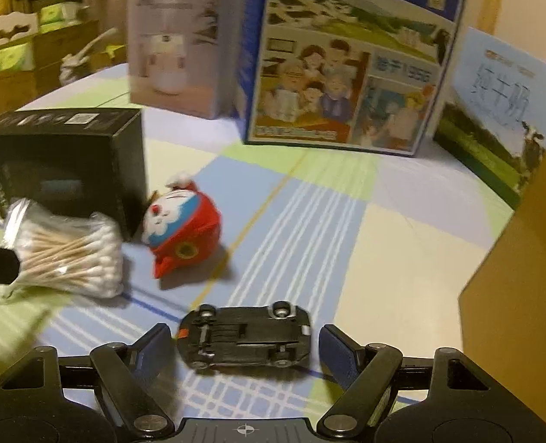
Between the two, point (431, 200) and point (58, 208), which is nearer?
point (58, 208)

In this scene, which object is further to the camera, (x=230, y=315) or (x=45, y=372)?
(x=230, y=315)

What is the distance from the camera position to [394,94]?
322mm

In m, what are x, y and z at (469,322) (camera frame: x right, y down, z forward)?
(0.133, 0.063, 0.179)

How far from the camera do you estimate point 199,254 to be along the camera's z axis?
0.177 metres

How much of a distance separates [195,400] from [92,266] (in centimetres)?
9.1

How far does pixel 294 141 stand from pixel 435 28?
8.31 inches

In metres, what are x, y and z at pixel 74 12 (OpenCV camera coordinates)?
(-0.785, -0.906, 0.946)

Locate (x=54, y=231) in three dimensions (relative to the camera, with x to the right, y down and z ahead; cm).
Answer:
(-13.2, 0.3, 16.4)

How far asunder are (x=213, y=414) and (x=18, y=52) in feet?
3.757

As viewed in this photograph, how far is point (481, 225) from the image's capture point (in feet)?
0.972

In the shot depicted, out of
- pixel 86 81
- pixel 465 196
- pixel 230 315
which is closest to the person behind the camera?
pixel 230 315

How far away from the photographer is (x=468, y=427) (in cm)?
4.7

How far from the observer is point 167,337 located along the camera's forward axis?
121 millimetres

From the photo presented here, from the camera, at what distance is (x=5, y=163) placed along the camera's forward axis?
0.161 m

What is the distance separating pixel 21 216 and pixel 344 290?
0.716ft

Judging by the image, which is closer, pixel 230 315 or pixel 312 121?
pixel 230 315

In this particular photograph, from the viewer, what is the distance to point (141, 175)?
0.203 m

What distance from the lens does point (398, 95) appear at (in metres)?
0.324

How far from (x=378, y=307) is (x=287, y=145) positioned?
0.677 feet

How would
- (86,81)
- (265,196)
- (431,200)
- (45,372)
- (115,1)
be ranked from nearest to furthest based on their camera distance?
(45,372) < (265,196) < (431,200) < (86,81) < (115,1)

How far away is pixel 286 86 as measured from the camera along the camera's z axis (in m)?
0.297

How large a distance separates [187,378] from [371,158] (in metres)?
0.306
